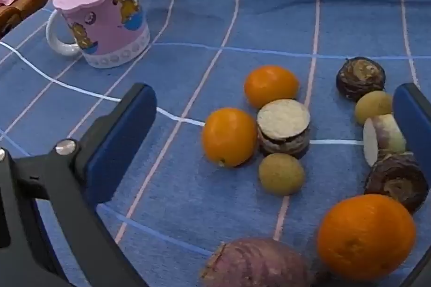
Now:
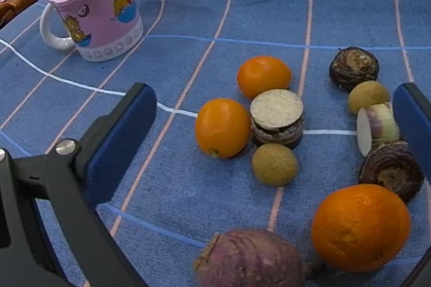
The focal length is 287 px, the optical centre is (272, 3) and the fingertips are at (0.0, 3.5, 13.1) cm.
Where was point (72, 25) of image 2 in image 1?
[79, 31]
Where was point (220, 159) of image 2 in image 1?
[227, 168]
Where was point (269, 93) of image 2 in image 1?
[276, 102]
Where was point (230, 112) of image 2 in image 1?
[237, 121]
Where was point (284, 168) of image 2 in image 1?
[291, 178]
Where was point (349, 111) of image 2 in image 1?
[356, 121]
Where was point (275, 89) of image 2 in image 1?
[282, 99]
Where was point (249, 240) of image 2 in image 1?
[255, 249]
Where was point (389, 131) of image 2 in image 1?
[395, 142]
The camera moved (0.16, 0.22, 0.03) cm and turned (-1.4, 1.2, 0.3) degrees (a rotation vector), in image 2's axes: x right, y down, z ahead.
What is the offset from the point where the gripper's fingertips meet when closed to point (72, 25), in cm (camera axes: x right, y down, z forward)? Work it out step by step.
Match in image 1: (79, 31)
Lens distortion: too large to triangulate
Estimated depth ≈ 23.5 cm
Right of the camera ≈ -20.0 cm
Down from the camera ≈ 2.1 cm
From the fingertips = (right, down, depth) − fingertips = (-20.0, 2.1, 23.5) − (0.0, 3.5, 13.1) = (-20.0, -1.4, 10.4) cm
Would closing now pinch that exact spot? no
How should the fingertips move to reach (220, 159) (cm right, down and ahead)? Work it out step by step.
Match in image 1: (227, 168)
Lens distortion: too large to triangulate
Estimated depth ≈ 16.4 cm
Right of the camera ≈ -3.4 cm
Down from the camera ≈ 10.0 cm
From the fingertips = (right, down, depth) − fingertips = (-3.4, 10.0, 16.4) − (0.0, 3.5, 13.1) = (-3.4, 6.5, 3.3) cm
Would closing now pinch that exact spot? no
